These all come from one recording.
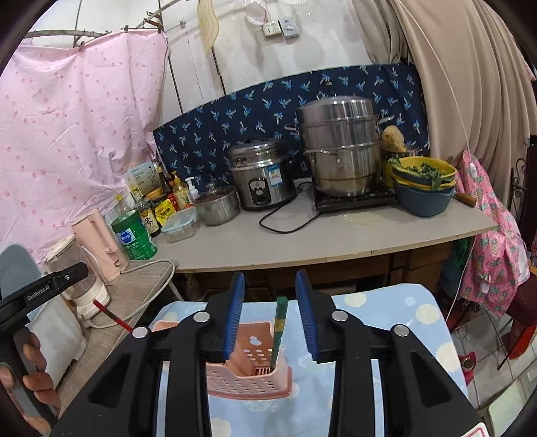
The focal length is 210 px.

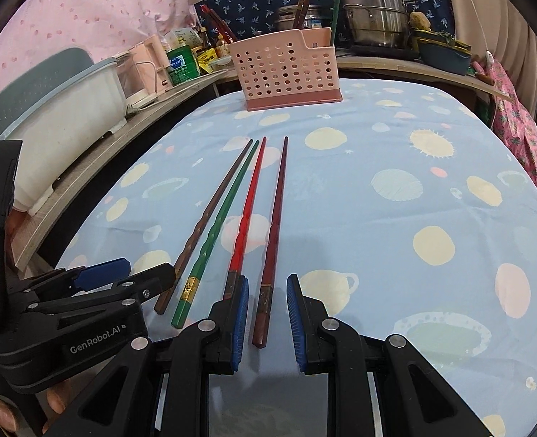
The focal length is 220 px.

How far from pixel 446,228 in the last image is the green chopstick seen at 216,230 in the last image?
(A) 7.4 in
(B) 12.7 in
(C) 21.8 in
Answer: (A) 7.4 in
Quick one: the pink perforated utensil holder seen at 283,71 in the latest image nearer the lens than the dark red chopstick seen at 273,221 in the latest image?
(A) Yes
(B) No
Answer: (B) No
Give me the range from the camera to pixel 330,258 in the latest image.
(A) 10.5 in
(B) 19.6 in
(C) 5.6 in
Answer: (C) 5.6 in
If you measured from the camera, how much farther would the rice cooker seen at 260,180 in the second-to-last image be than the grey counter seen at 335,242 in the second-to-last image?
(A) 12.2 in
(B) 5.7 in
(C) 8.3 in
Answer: (C) 8.3 in
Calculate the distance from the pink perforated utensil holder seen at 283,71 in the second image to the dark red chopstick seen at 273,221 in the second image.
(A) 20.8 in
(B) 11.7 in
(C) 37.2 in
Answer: (B) 11.7 in
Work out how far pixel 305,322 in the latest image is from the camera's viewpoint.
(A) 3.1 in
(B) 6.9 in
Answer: (A) 3.1 in
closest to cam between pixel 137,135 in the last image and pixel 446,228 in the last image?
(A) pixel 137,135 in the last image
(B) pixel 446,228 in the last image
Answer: (B) pixel 446,228 in the last image
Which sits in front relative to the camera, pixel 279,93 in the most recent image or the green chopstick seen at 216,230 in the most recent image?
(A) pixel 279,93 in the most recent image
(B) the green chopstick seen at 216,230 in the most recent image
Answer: (B) the green chopstick seen at 216,230 in the most recent image
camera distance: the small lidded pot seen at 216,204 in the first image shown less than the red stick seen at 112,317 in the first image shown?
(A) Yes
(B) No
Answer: (B) No
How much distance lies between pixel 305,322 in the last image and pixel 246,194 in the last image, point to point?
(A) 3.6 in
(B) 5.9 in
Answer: (B) 5.9 in
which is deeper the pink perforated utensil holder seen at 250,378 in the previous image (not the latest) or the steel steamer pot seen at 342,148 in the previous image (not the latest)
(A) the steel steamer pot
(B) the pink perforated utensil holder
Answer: (A) the steel steamer pot
